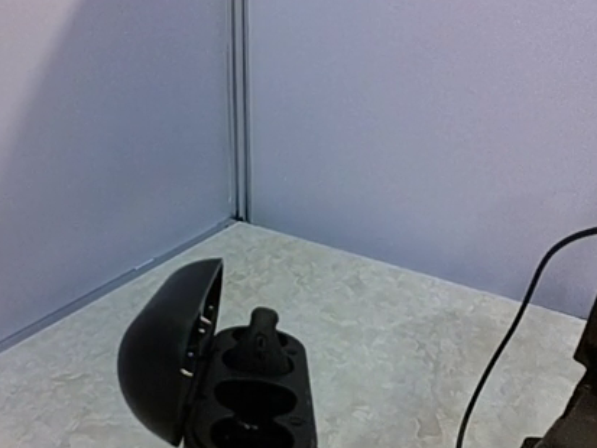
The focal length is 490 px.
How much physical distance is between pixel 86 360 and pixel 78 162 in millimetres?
288

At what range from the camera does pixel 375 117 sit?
842mm

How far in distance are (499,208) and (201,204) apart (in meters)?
0.549

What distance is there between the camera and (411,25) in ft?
2.464

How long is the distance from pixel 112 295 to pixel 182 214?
0.236 metres

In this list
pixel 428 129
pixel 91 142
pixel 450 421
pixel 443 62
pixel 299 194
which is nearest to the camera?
pixel 450 421

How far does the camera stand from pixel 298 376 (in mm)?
95

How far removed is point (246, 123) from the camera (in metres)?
0.980

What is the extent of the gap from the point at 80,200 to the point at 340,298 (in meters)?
0.421

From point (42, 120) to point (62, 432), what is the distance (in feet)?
1.334

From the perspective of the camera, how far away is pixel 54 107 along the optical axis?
609mm

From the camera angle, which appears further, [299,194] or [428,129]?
[299,194]

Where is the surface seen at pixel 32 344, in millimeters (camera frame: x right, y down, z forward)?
(-359, 166, 589)

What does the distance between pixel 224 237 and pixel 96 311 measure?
312 mm

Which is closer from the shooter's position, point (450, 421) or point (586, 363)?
point (586, 363)

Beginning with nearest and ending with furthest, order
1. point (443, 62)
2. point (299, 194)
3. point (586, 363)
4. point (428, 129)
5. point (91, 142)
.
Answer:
point (586, 363) < point (91, 142) < point (443, 62) < point (428, 129) < point (299, 194)

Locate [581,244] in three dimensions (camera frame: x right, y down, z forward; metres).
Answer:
(0.470, 0.033, 0.727)

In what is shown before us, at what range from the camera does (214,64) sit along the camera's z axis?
2.900 ft

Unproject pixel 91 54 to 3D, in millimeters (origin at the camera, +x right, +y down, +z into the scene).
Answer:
(-294, -248, 639)

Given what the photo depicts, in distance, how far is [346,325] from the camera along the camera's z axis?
0.680m

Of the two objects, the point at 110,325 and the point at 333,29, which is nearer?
the point at 110,325

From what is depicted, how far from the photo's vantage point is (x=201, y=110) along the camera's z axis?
2.900 ft

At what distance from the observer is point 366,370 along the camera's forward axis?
59.1cm
